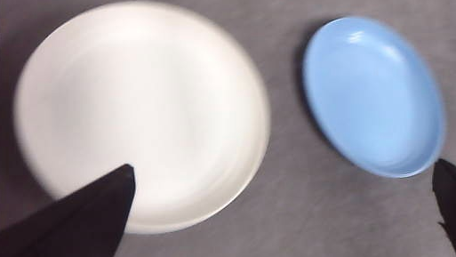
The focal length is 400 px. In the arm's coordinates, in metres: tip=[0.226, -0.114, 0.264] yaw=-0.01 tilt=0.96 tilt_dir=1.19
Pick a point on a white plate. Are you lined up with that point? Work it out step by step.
White plate: at (141, 84)
Going straight down, the gripper lands at: (144, 254)
Gap right in the picture: about -0.026 m
Gap up in the picture: about 0.141 m
Picture right, in the arm's axes = (cos(yaw), sin(yaw)) = (cos(-0.01), sin(-0.01)) = (1.000, -0.010)
Picture up, in the arm's axes = (-sin(yaw), cos(yaw)) = (0.010, 1.000)
Move = gap right * picture right + gap up * picture up = -0.026 * (1.000, -0.010) + 0.141 * (0.010, 1.000) = (-0.025, 0.141) m
New position = tip + move = (0.226, -0.114) + (-0.025, 0.141) = (0.201, 0.027) m
Length of the move = sqrt((-0.025)^2 + 0.141^2) = 0.143 m
Lined up (within 0.02 m)? 0.143 >= 0.02, so no
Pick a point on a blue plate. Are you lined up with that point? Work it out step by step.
Blue plate: at (374, 100)
Going straight down, the gripper lands at: (144, 254)
Gap right in the picture: about 0.241 m
Gap up in the picture: about 0.180 m
Picture right, in the arm's axes = (cos(yaw), sin(yaw)) = (cos(-0.01), sin(-0.01)) = (1.000, -0.010)
Picture up, in the arm's axes = (-sin(yaw), cos(yaw)) = (0.010, 1.000)
Move = gap right * picture right + gap up * picture up = 0.241 * (1.000, -0.010) + 0.180 * (0.010, 1.000) = (0.243, 0.178) m
New position = tip + move = (0.226, -0.114) + (0.243, 0.178) = (0.469, 0.064) m
Length of the move = sqrt(0.243^2 + 0.178^2) = 0.301 m
Lined up (within 0.02 m)? 0.301 >= 0.02, so no
